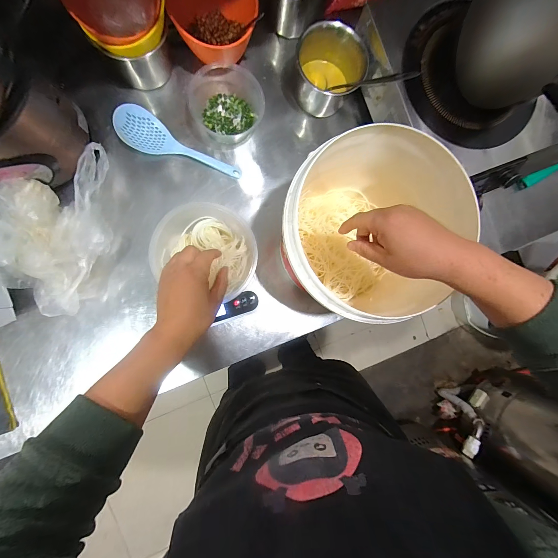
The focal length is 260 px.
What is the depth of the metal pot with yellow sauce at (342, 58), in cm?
54.2
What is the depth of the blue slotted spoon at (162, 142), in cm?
53.3
